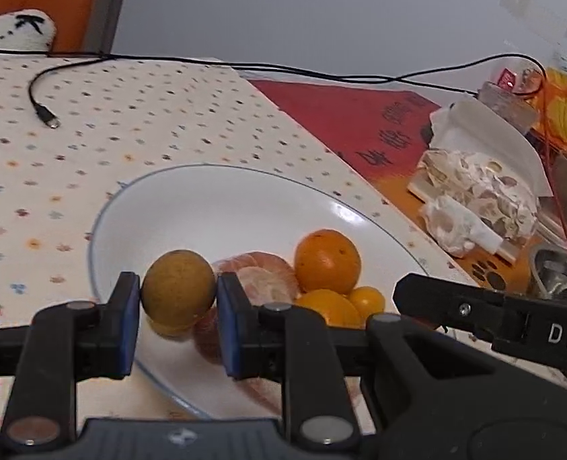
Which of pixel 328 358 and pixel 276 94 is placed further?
pixel 276 94

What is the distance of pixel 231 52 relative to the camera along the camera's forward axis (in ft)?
4.318

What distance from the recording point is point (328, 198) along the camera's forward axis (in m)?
0.350

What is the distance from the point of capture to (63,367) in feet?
0.251

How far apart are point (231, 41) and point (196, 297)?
1.278 m

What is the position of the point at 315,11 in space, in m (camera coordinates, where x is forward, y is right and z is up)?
(1.097, 0.090, 0.506)

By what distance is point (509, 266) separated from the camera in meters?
0.468

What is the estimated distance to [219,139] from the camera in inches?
17.77

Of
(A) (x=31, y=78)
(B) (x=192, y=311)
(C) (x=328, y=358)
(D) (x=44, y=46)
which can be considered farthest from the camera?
(D) (x=44, y=46)

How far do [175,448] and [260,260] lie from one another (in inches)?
8.97

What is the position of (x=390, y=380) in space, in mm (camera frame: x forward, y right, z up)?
(87, 20, -27)

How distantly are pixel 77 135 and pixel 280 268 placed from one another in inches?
7.92

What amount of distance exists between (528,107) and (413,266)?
13.40 inches

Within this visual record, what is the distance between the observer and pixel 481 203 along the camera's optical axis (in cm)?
47.2

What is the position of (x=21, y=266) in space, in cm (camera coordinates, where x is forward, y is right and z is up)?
(24.3, -13.8, -2.3)

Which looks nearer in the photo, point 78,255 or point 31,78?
point 78,255

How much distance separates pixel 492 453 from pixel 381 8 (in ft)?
3.474

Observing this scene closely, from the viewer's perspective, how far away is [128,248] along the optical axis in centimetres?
25.1

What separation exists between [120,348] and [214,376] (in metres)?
0.141

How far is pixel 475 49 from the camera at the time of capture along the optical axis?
0.856 m

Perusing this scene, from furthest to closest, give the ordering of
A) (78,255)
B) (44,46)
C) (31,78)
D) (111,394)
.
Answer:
(44,46) → (31,78) → (78,255) → (111,394)

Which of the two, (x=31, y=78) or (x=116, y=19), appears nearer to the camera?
(x=31, y=78)

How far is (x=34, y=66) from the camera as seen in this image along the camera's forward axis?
1.437 ft
